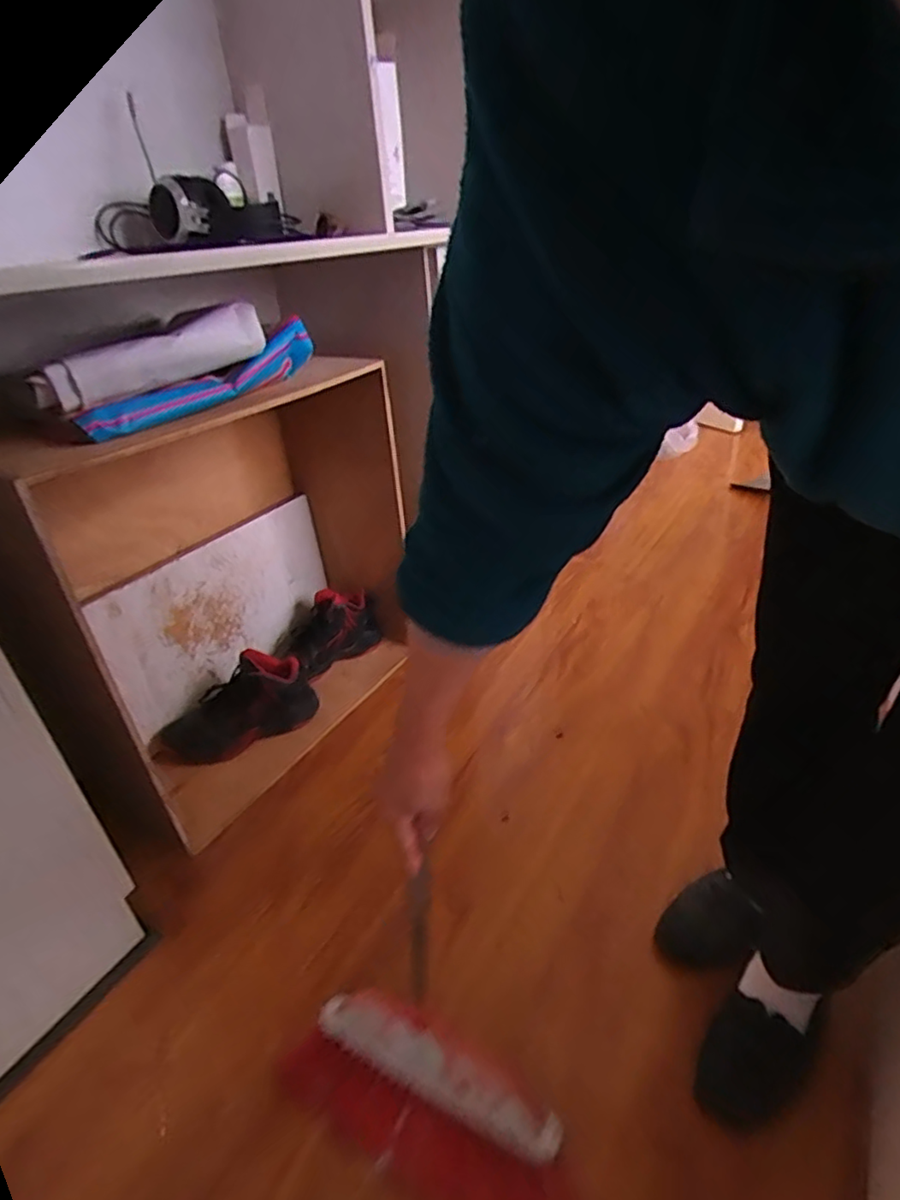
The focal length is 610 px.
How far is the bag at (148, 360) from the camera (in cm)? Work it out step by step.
Edge pixels: (50, 395), (261, 324)
Physical size across the view ~ 27.6 cm
Apparent size = sqrt((261 - 50)**2 + (395 - 324)**2) = 223 px
Depth = focal length * physical size / apparent size = 610 * 27.6 / 223 = 75.5 cm
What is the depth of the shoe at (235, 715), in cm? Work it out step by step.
Edge pixels: (151, 751), (304, 675)
Physical size across the view ~ 31.2 cm
Apparent size = sqrt((304 - 151)**2 + (751 - 675)**2) = 171 px
Depth = focal length * physical size / apparent size = 610 * 31.2 / 171 = 111.3 cm
